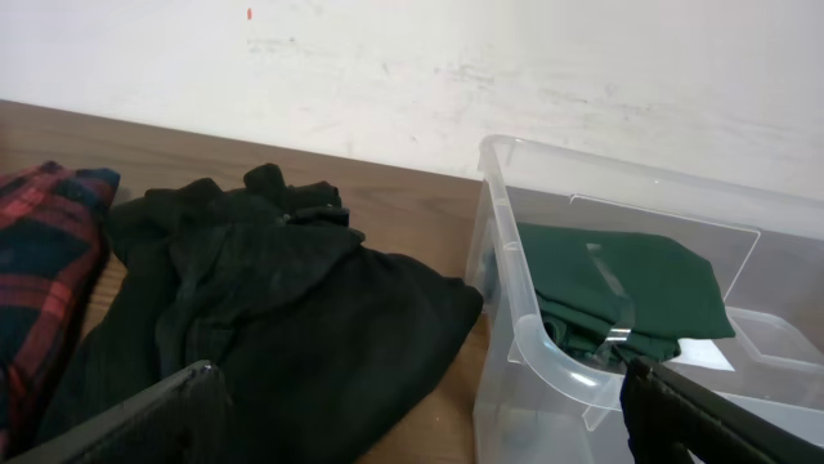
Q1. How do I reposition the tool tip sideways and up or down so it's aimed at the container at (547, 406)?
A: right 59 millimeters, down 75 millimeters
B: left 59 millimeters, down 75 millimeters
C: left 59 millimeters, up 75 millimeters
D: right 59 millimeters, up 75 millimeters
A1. A

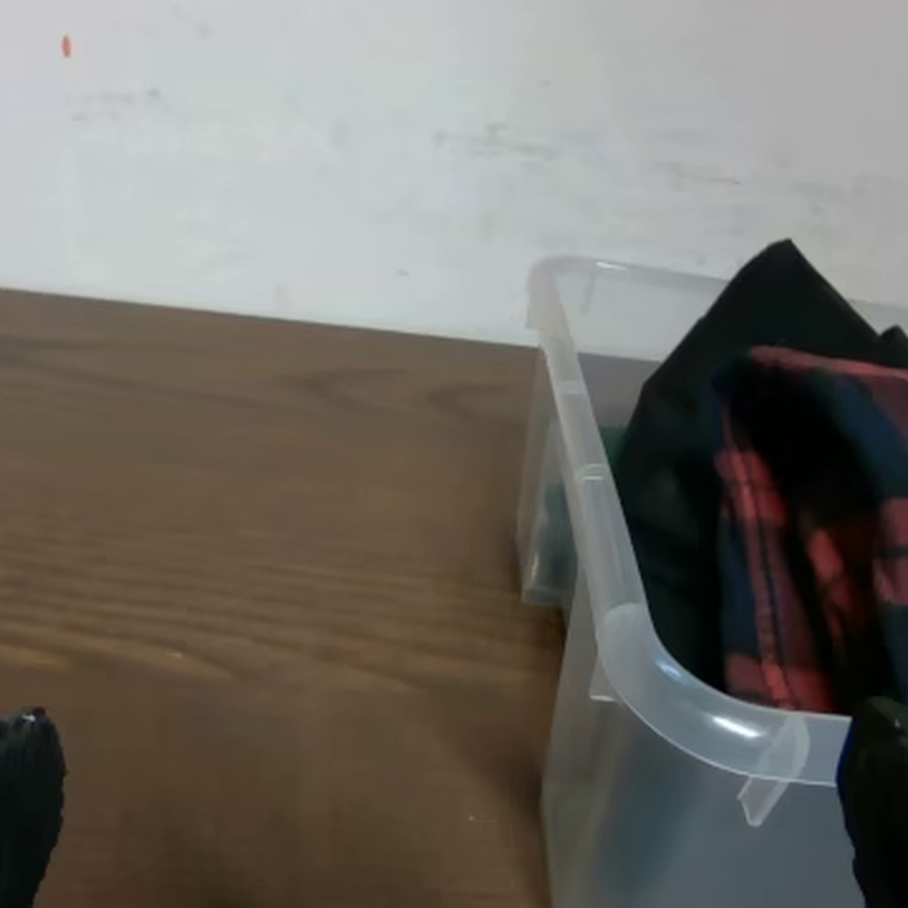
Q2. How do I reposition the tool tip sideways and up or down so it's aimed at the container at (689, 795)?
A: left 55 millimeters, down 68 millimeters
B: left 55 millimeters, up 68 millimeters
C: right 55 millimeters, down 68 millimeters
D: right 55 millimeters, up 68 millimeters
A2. C

